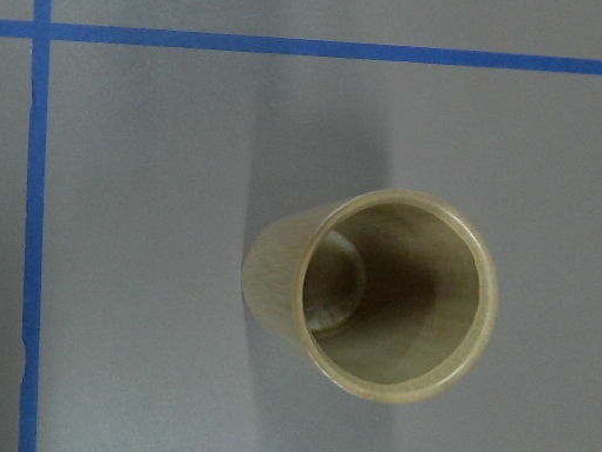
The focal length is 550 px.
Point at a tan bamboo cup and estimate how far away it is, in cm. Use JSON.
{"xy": [378, 281], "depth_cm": 32.2}
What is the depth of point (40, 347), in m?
0.318
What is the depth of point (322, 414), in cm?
33.7
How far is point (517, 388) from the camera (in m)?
0.352
